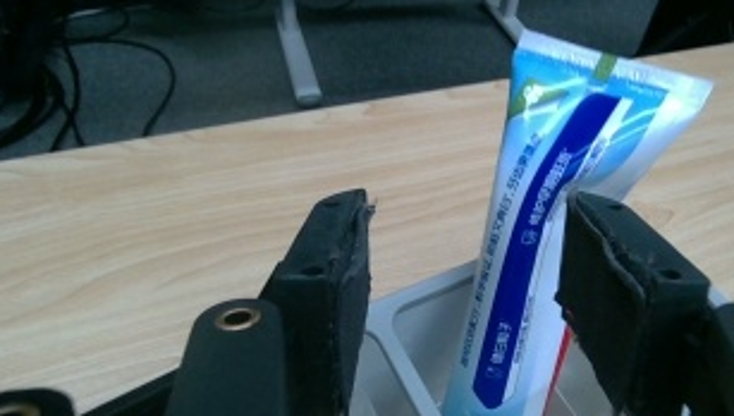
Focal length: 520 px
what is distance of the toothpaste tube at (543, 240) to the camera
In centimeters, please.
14.7 centimeters.
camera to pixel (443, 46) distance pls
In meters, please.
1.633 meters.
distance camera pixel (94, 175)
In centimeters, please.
35.6 centimeters.
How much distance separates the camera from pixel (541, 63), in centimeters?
15.2 centimeters.
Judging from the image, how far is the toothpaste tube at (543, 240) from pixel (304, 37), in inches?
62.7 inches.
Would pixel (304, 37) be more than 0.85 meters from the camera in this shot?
Yes.
